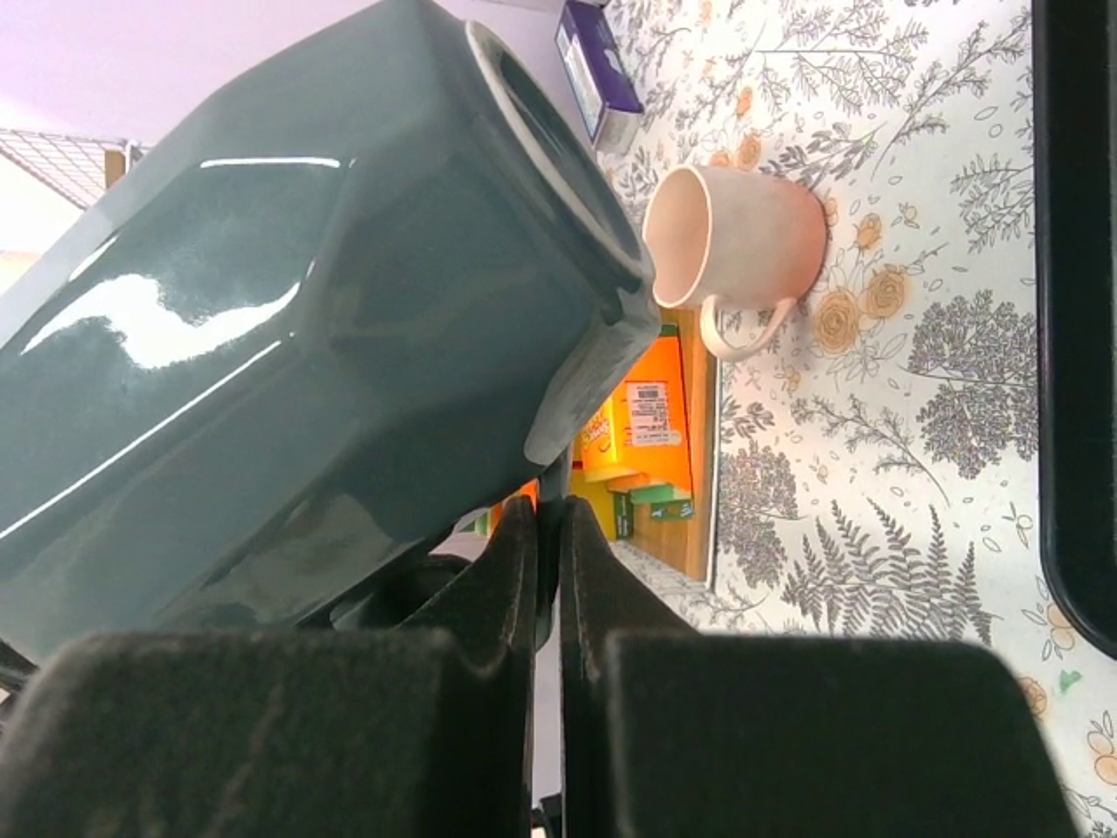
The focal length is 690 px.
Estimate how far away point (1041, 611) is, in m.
0.302
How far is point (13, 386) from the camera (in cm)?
8.7
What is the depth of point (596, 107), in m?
0.663
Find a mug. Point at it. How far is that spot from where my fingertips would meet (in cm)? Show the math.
Where the fingertips would meet: pixel (552, 515), depth ≈ 14.9 cm
Mug: pixel (735, 240), depth ≈ 39.5 cm
Forward = object depth - fingertip depth = 39.5 - 14.9 = 24.6 cm
Right of the fingertips ≈ 10.3 cm
Down from the fingertips ≈ -12.7 cm
Straight-line distance = sqrt(forward^2 + right^2 + down^2) = sqrt(24.6^2 + 10.3^2 + (-12.7)^2) = 29.5 cm
